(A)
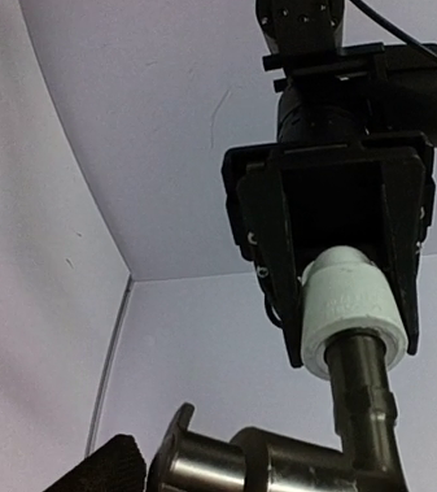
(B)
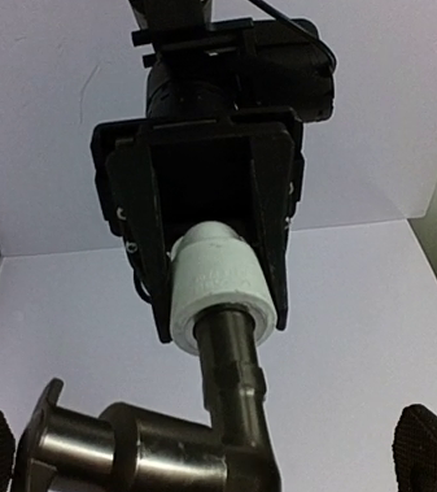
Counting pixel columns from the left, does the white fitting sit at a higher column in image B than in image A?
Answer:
no
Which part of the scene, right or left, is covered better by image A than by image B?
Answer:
left
